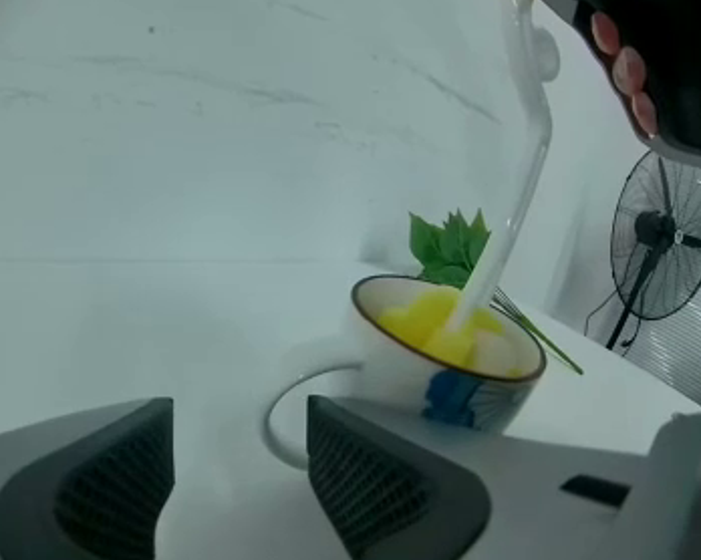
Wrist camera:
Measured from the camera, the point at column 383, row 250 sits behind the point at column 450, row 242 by 0.076 meters.
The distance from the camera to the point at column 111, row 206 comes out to 0.241 meters.
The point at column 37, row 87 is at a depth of 0.146 meters.
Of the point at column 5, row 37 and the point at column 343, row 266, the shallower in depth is the point at column 5, row 37.
